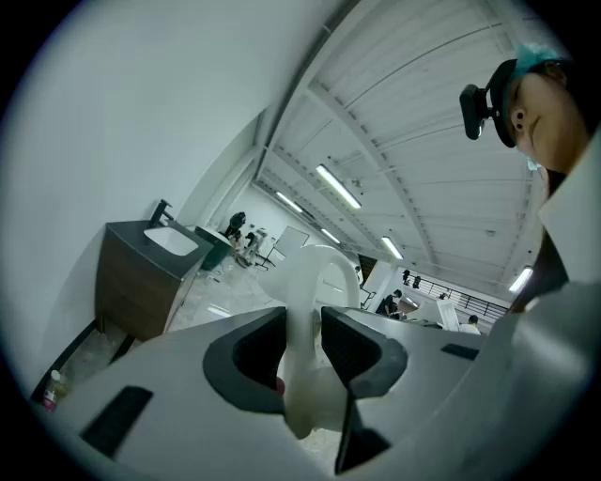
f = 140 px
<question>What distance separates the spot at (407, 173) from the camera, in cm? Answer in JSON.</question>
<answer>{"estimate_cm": 161.8}</answer>
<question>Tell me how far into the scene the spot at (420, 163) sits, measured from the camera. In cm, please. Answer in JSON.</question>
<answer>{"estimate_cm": 134.9}</answer>
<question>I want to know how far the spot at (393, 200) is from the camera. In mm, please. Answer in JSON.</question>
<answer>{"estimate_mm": 2310}</answer>
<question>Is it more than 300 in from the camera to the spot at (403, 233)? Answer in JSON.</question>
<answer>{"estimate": false}</answer>
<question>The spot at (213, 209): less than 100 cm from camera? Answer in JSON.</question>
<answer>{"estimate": false}</answer>
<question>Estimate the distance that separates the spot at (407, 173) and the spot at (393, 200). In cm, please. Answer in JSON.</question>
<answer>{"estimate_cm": 75.7}</answer>
